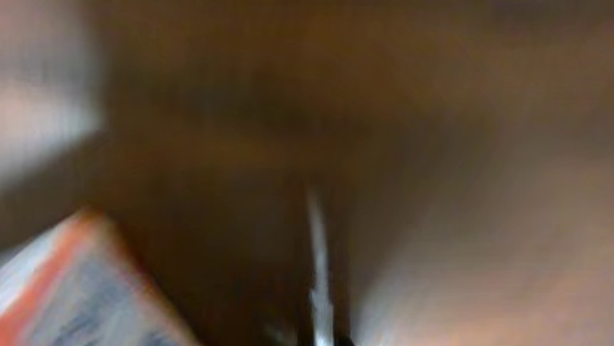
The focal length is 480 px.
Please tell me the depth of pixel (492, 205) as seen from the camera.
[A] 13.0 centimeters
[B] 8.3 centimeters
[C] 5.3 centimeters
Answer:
[B]
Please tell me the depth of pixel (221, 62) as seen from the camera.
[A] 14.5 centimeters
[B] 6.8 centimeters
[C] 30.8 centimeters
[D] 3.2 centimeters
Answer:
[B]
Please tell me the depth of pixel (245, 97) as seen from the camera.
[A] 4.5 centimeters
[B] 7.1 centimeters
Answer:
[B]
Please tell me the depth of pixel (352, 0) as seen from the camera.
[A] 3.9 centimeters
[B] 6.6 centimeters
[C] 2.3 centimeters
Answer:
[B]
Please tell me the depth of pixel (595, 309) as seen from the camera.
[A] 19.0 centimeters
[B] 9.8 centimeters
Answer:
[B]
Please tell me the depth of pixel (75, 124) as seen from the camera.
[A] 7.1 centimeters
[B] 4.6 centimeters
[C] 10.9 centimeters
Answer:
[A]
